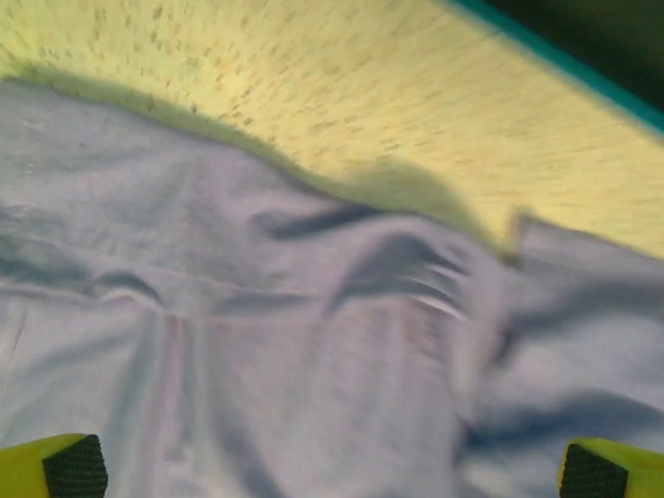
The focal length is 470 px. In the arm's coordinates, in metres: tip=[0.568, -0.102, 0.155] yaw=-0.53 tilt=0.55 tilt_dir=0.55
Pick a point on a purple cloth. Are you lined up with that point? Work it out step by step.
Purple cloth: pixel (297, 361)
Spot straight below the gripper: (248, 359)
Gap right in the picture ≈ 0.025 m
Gap up in the picture ≈ -0.003 m
Picture right, in the arm's axes = (cos(yaw), sin(yaw)) = (cos(-0.53), sin(-0.53)) = (0.863, -0.506)
Picture up, in the arm's axes = (-sin(yaw), cos(yaw)) = (0.506, 0.863)
Move = gap right × picture right + gap up × picture up = 0.025 × (0.863, -0.506) + (-0.003) × (0.506, 0.863) = (0.020, -0.015) m
Target = tip + move = (0.568, -0.102) + (0.020, -0.015) = (0.588, -0.117) m
Distance to move = √(0.020² + (-0.015)²) = 0.025 m
Lined up (within 0.02 m)? 0.025 ≥ 0.02, so no
